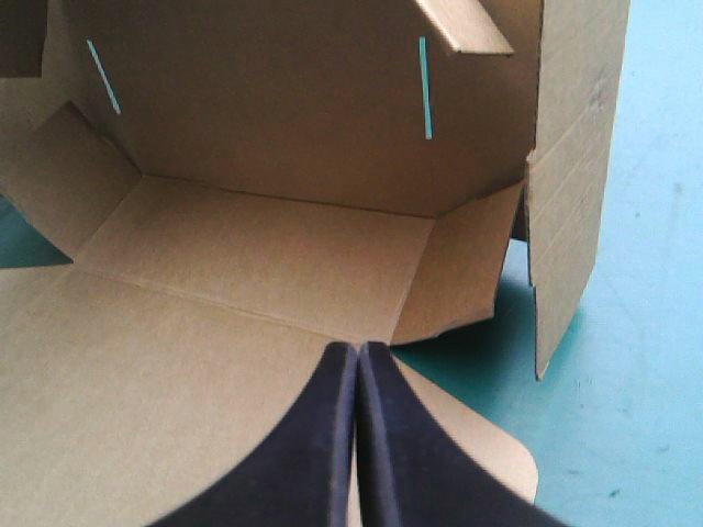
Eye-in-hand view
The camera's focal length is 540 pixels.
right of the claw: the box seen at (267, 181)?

No

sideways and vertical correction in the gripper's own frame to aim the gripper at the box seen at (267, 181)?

6.3 cm to the left, 2.9 cm down

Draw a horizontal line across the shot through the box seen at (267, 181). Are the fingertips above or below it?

Below

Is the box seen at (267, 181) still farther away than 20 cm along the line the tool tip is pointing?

Yes

